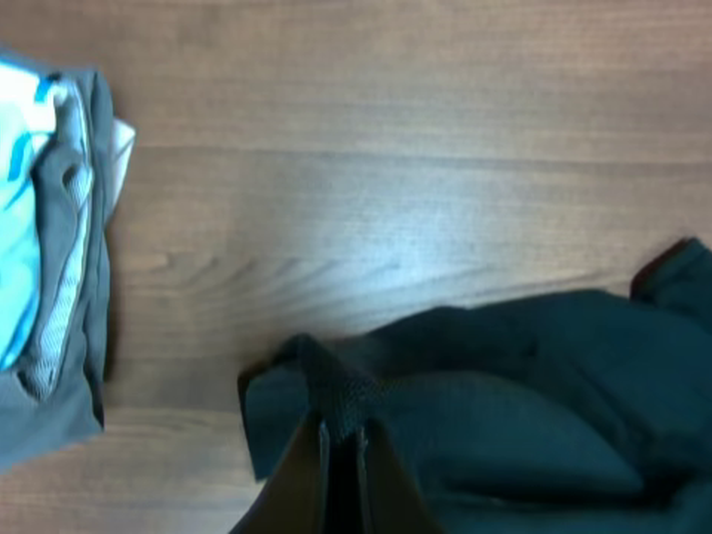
From the lens, the spot at pixel x=206, y=469 is about 15 inches away.
As the crow flies, the spot at pixel x=576, y=94 to the spot at pixel x=160, y=337 is 16 inches.
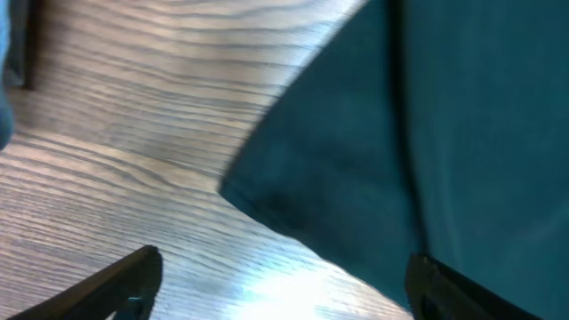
From the lens, the spot at pixel x=428, y=145 is about 7 inches away.
As the crow flies, the spot at pixel x=390, y=255 to the spot at pixel x=235, y=133 is 5 inches.
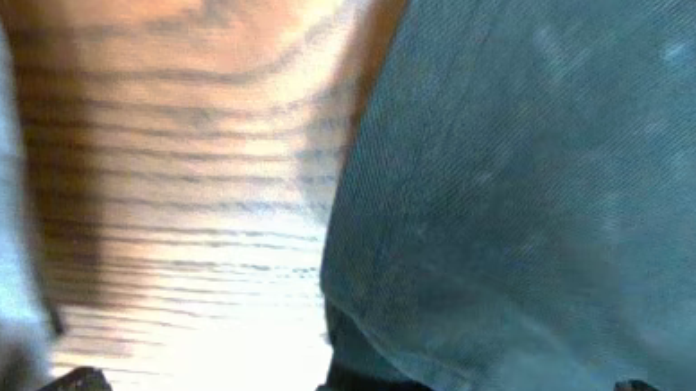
From the lens, the spot at pixel x=530, y=126 is about 6 inches away.
As the crow flies, the spot at pixel x=585, y=237 to the spot at pixel x=174, y=237 is 5 inches.
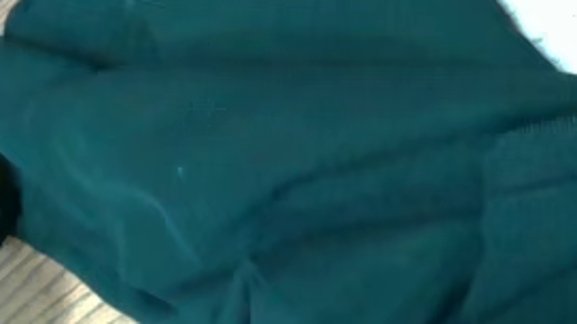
From the lens, the spot at pixel x=208, y=34 is about 11 inches away.
As the crow flies, the spot at pixel x=208, y=34 to the spot at pixel x=552, y=51 is 5 inches.
